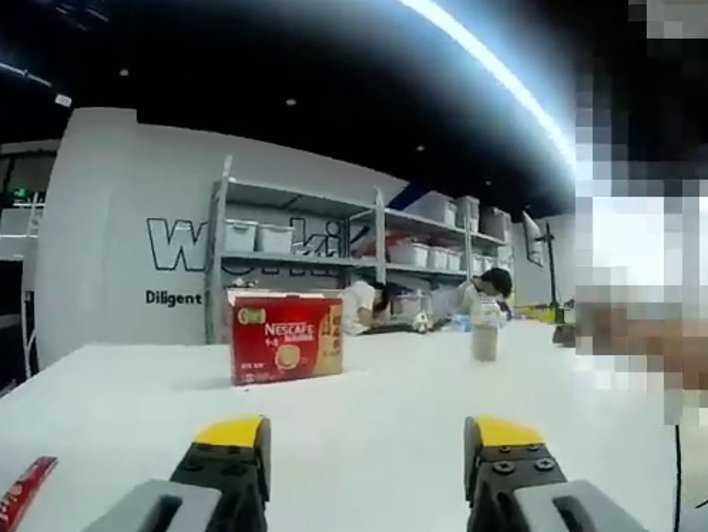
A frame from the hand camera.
(1) Is the white table at (358,381) out past 0.85 feet from the camera? Return a boolean.
Solution: True
(2) Give the depth of pixel (151,220) relative to the camera.
Solution: ~7.2 feet
(3) Estimate depth: pixel (516,156).
Solution: ~10.5 feet
(4) Report the depth value at pixel (354,231).
Solution: ~11.2 feet
(5) Distance of pixel (345,160) from the lens?
Solution: ~11.5 feet
(6) distance camera pixel (134,294)
Solution: ~6.8 feet
(7) depth from camera for pixel (393,308)
Solution: ~10.4 feet
